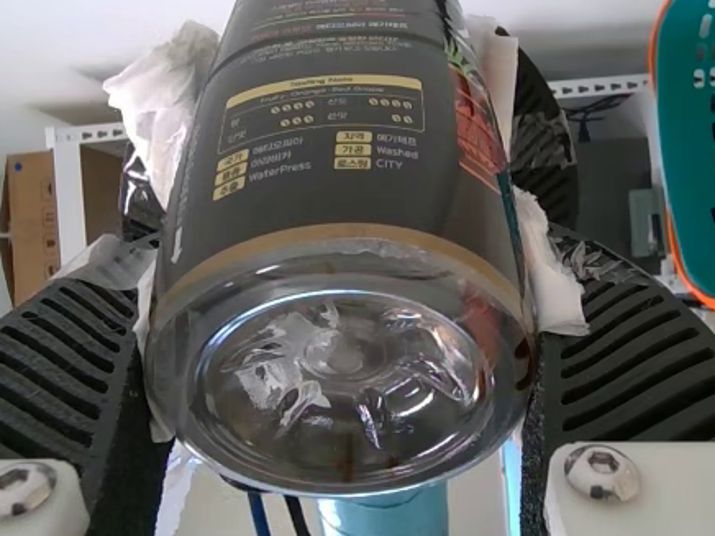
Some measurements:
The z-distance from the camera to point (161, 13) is 1.0 m.
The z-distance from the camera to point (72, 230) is 1.3 m.
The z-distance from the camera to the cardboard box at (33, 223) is 1.3 m.
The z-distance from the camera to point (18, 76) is 1.2 m.
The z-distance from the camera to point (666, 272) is 1.2 m.
